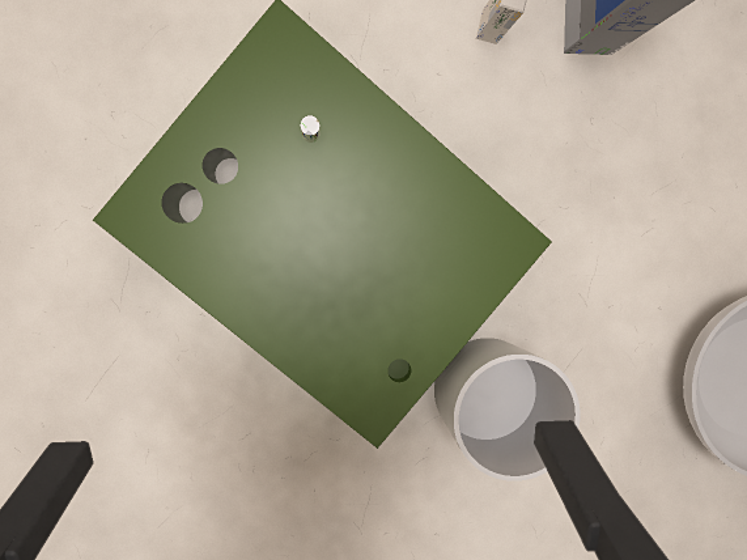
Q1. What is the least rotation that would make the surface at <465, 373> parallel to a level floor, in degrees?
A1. 90

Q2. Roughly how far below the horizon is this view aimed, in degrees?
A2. 84

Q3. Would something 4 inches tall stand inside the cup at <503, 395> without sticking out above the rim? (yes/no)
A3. no

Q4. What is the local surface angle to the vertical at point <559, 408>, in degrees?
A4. 1

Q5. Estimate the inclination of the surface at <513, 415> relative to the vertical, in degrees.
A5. 90

